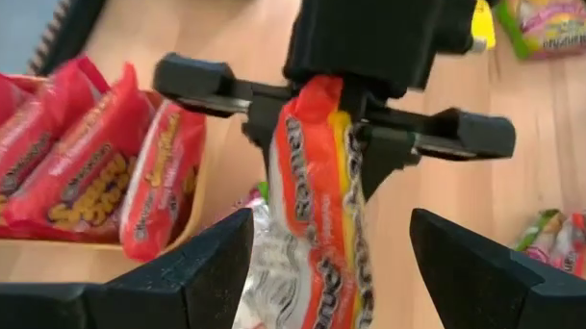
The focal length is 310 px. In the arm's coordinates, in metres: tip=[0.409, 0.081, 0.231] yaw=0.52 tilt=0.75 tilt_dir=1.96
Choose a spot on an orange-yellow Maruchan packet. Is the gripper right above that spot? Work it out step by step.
Orange-yellow Maruchan packet: at (318, 220)
Spot straight below the gripper: (330, 220)
Offset right in the picture: about -0.005 m
Offset up in the picture: about -0.001 m
Picture right, in the arm's axes = (cos(yaw), sin(yaw)) = (cos(0.52), sin(0.52)) = (0.868, 0.497)
Picture up, in the arm's axes = (-sin(yaw), cos(yaw)) = (-0.497, 0.868)
Move = offset right * picture right + offset up * picture up = -0.005 * (0.868, 0.497) + (-0.001) * (-0.497, 0.868) = (-0.004, -0.003) m
Goal = tip + move = (0.409, 0.081) + (-0.004, -0.003) = (0.405, 0.078) m
Length of the move = sqrt((-0.004)^2 + (-0.003)^2) = 0.005 m
Lined up (within 0.02 m)? 0.005 < 0.02, so yes
